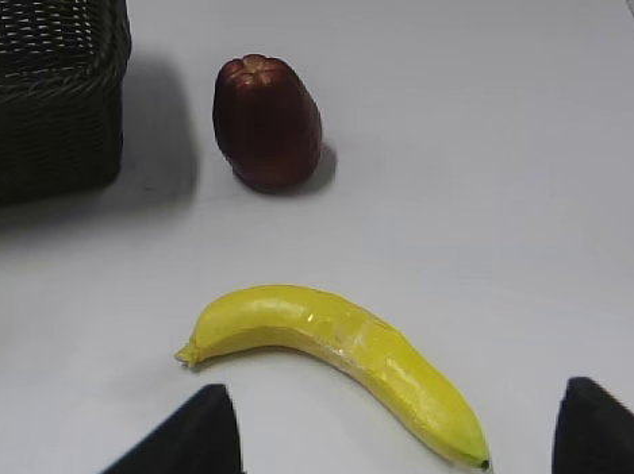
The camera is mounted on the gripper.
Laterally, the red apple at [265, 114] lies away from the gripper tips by 7.7 centimeters to the left.
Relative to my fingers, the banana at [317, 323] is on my left.
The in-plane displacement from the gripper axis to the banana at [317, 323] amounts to 4.2 centimeters to the left and 8.5 centimeters down.
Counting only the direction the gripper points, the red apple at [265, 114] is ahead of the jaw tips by 31.6 centimeters.
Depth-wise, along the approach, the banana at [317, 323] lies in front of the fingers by 21.9 centimeters.
